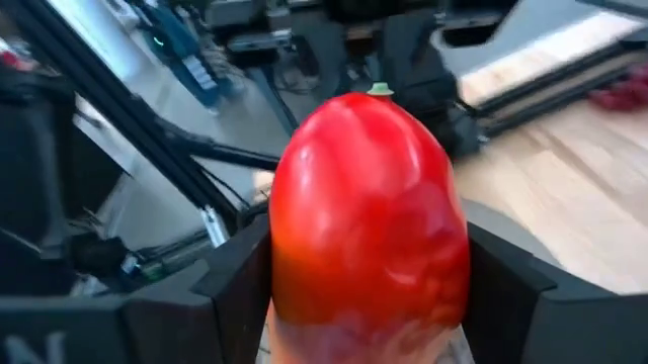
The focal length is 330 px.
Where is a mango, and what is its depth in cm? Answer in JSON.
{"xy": [370, 202], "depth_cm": 7.7}
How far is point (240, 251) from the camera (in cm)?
8.2
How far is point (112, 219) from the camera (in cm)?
255.4
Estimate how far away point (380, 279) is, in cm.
7.7
